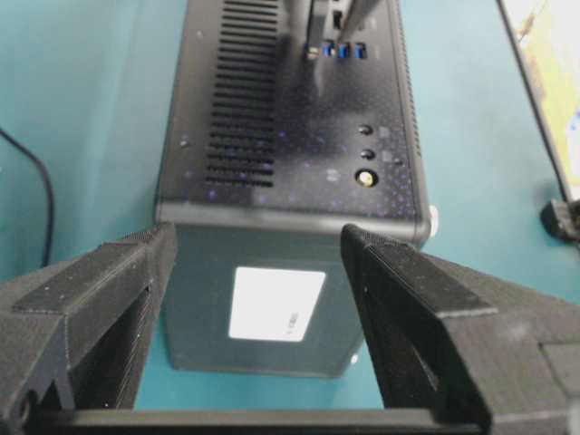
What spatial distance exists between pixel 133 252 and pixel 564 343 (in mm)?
87

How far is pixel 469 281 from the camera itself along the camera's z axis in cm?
11.1

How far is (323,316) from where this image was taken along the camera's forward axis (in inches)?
12.32

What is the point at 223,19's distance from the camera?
1.004 ft

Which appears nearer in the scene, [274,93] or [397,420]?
[397,420]

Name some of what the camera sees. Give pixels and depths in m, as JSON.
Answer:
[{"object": "dark rail", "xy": [529, 90], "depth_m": 0.604}, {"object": "box", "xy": [291, 136], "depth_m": 0.268}]

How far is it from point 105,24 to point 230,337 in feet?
1.241

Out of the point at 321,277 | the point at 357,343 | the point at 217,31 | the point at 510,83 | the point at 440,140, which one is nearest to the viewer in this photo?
the point at 321,277

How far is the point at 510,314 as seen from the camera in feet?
0.309

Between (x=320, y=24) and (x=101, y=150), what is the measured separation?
0.848ft

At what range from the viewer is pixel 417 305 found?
10.6cm

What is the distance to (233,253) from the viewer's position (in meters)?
0.263

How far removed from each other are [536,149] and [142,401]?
424 millimetres

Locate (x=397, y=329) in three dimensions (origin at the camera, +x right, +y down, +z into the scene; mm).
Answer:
(28, 28, 139)

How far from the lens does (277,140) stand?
26.6 cm

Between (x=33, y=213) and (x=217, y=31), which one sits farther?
(x=33, y=213)

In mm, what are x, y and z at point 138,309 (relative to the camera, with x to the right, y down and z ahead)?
(-34, 23, 137)

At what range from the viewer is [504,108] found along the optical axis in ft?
1.907
